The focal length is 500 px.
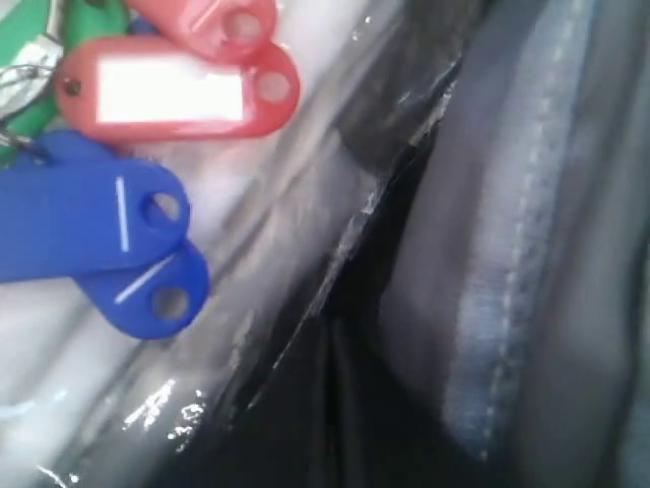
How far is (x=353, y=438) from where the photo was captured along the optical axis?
0.07m

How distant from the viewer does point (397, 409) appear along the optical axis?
0.08m

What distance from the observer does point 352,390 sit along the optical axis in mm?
84

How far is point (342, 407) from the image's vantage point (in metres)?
0.08

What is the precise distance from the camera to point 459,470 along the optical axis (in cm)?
6.2

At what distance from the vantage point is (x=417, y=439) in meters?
0.07

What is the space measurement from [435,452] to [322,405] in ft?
0.07

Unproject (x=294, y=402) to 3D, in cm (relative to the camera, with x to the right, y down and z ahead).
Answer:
(-0.5, 2.9, 8.0)

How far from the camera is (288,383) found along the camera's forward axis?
0.280 feet

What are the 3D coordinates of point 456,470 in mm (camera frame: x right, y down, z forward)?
(16, 30, 62)

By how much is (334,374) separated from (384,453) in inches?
0.91

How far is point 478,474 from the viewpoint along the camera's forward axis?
0.201ft

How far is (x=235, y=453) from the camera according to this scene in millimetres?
66

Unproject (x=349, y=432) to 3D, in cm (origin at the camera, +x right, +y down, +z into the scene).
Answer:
(0.4, 3.0, 7.2)
